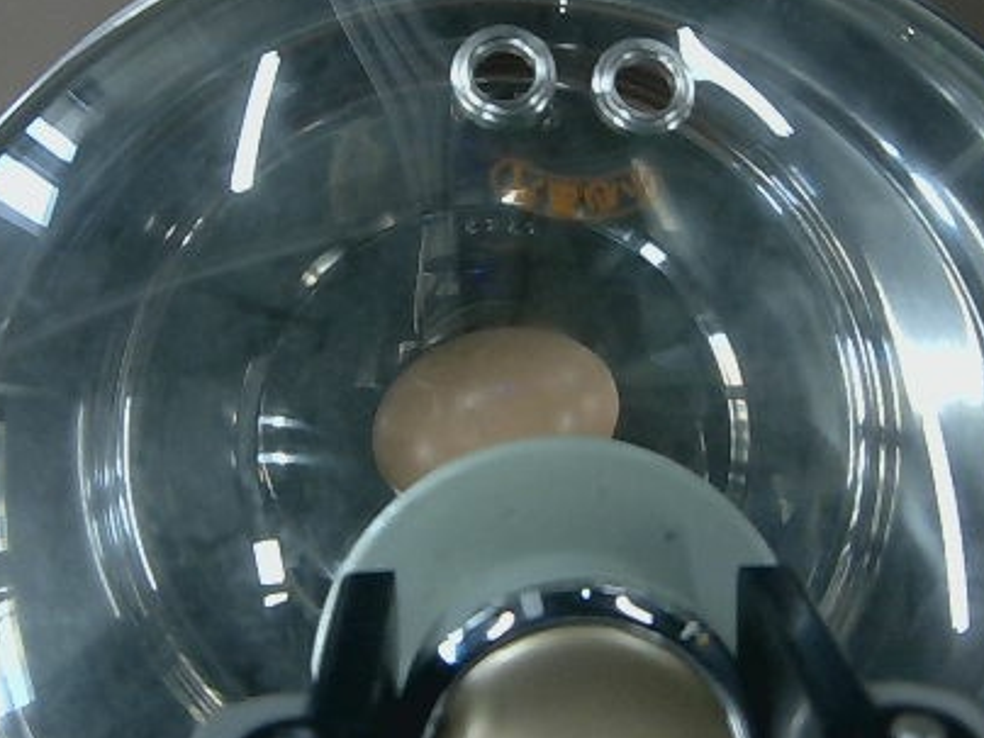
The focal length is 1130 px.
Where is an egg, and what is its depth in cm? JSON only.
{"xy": [500, 386], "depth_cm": 27.5}
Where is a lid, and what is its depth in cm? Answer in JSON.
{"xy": [763, 337], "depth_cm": 27.0}
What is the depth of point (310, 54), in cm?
21.9
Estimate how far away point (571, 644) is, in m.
0.132
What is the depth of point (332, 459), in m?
0.283
